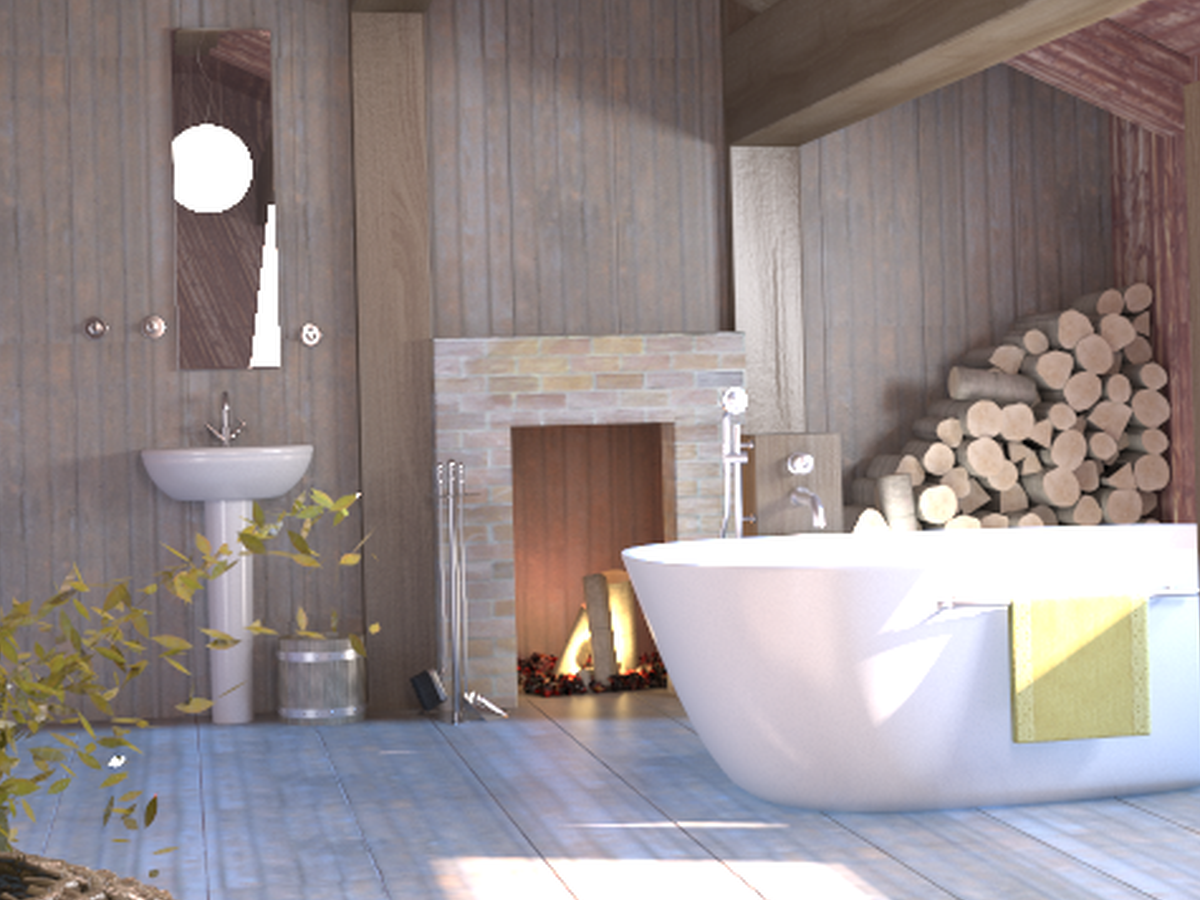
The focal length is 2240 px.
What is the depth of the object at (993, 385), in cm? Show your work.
Edge pixels: (947, 380), (1039, 392)
Physical size ≈ 33.3 cm
Size in the image = √((1039 - 947)² + (392 - 380)²) = 93 px
Depth = focal length × physical size / size in the image = 2240 × 33.3 / 93 = 802.1 cm
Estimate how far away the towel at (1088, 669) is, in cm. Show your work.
Edge pixels: (1079, 598), (1079, 739)
Physical size ≈ 35.0 cm
Size in the image = 739 - 598 = 141 px
Depth = focal length × physical size / size in the image = 2240 × 35.0 / 141 = 556.0 cm
